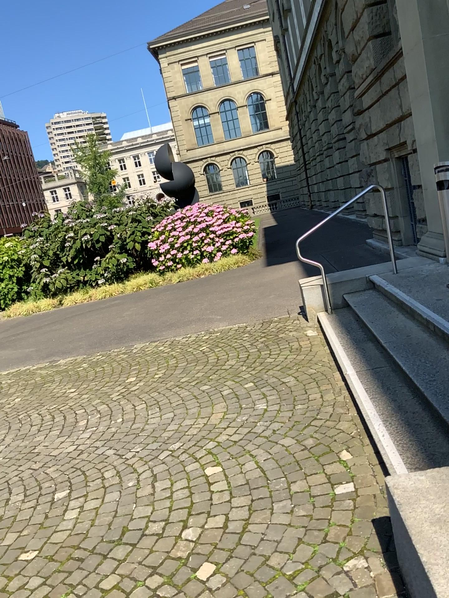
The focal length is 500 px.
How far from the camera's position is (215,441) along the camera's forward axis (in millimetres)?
3350

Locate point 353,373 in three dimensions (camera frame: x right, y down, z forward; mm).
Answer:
(991, 622, 3811)

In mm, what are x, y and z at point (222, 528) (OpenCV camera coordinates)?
(-6, 1140, 2412)

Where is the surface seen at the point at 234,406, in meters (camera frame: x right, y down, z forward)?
(0.08, 0.88, 3.87)

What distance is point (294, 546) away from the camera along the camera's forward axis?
2.17m

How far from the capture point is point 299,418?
3.42 metres

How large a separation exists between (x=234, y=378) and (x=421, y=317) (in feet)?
5.47

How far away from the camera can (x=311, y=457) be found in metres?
2.88

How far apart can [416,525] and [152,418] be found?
8.72 ft

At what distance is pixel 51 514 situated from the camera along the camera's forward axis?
285 centimetres

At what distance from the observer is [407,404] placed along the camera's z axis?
3039mm

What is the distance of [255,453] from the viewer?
3.08m

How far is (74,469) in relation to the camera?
3.30m

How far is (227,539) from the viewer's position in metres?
2.32

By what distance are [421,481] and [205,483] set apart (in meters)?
1.42

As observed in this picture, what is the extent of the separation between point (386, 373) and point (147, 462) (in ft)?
5.80
